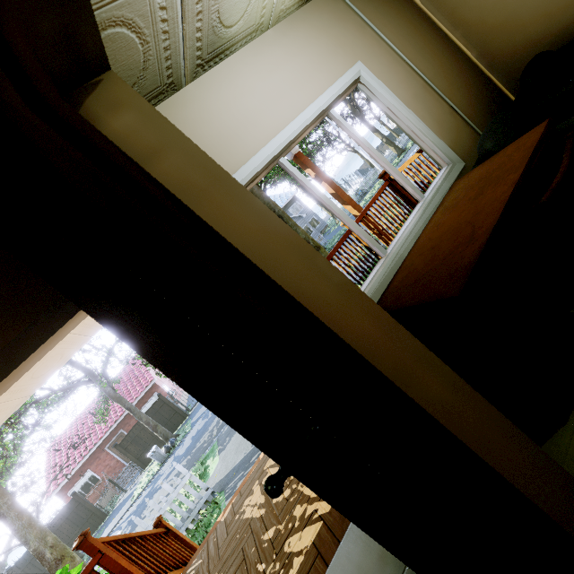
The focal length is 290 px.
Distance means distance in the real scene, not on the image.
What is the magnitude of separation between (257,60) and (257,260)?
240 cm

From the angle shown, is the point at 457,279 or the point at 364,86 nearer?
the point at 457,279

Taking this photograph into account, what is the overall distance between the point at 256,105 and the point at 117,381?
80.7ft

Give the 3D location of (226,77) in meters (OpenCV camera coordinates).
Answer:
(-0.47, -1.62, 2.22)

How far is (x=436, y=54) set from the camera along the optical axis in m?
3.05

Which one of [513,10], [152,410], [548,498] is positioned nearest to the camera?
[548,498]

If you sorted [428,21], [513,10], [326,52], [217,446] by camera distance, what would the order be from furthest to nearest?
[217,446] → [428,21] → [513,10] → [326,52]

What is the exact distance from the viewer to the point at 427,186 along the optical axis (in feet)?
15.6

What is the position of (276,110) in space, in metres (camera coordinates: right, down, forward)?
(-0.08, -1.41, 2.29)

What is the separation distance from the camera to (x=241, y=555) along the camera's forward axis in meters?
2.57

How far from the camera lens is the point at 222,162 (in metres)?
2.05

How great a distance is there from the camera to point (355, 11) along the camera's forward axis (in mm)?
2818

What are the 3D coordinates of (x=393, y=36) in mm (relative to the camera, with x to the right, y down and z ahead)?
(1077, -2540, 2908)

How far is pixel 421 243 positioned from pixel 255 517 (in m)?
2.96

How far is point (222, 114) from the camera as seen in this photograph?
214 centimetres

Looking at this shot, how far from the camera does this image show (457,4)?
301 centimetres

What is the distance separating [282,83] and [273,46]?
374mm

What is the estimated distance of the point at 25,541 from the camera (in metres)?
7.50

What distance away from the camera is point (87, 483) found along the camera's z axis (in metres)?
22.1

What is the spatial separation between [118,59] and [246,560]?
147 inches

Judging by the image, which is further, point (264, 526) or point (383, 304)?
point (264, 526)

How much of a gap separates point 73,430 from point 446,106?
33.4 metres

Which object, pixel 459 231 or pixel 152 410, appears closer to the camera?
pixel 459 231
